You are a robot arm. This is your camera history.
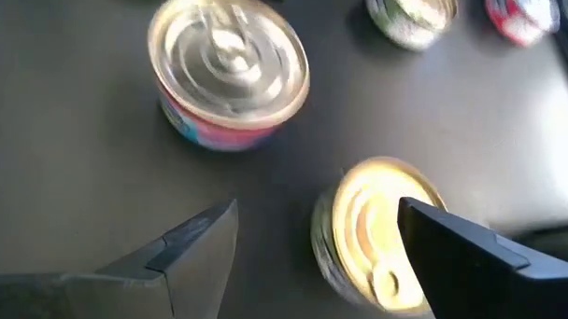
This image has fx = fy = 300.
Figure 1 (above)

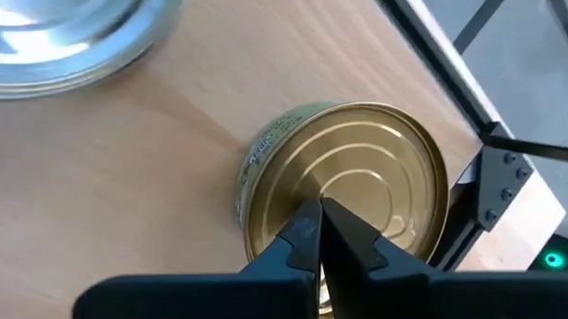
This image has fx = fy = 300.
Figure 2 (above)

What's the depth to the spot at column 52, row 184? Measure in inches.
Depth: 4 inches.
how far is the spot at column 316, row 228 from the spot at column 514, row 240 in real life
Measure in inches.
Approximately 10 inches.
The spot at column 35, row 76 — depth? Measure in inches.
The depth is 4 inches.
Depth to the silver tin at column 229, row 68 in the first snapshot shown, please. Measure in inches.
The depth is 6 inches.
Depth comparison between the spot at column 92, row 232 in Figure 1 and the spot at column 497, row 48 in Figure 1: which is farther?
My answer is the spot at column 497, row 48 in Figure 1.
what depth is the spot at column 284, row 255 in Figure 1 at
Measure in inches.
7 inches or so.
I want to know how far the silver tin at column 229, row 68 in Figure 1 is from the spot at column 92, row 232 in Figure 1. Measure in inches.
The distance is about 4 inches.
